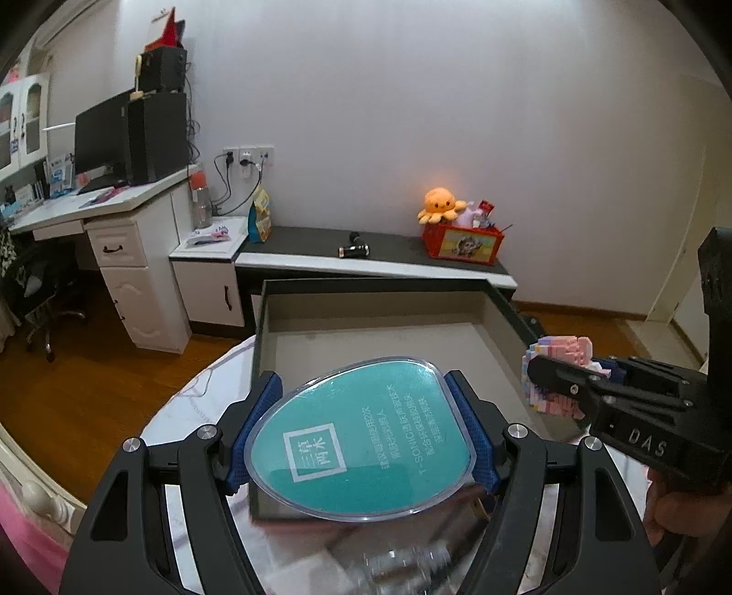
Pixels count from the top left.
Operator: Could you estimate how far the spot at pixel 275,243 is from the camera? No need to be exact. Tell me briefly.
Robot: Around 1.14 metres.
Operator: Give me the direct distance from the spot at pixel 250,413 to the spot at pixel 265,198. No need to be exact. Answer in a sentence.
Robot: It's about 1.19 metres.
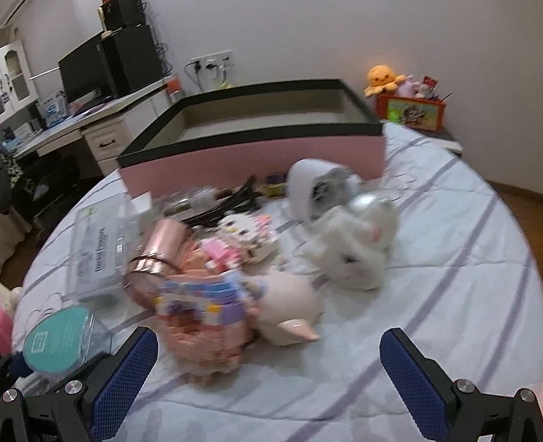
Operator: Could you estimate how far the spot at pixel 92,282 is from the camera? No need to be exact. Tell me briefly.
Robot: Around 0.16 metres.
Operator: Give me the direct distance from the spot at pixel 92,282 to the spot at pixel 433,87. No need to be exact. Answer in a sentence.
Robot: It's about 1.50 metres.
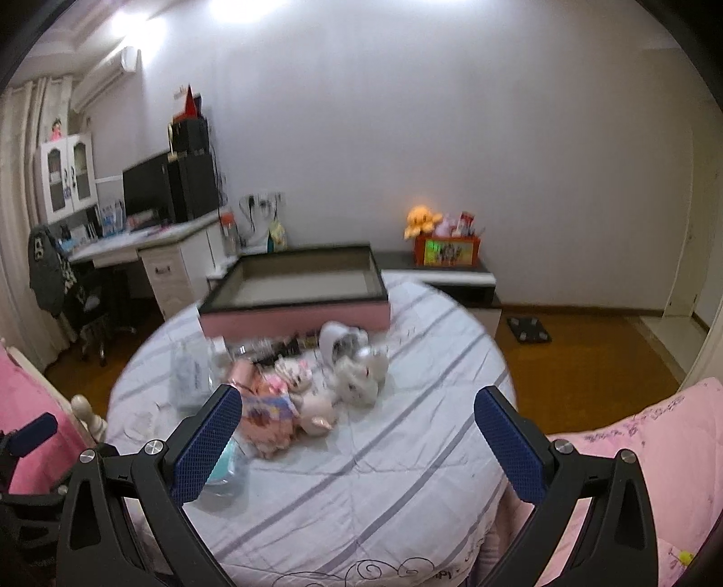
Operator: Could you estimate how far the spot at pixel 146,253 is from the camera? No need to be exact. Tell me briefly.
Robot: Around 1.09 metres.
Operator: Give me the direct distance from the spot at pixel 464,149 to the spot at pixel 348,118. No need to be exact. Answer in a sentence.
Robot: It's about 0.64 metres.
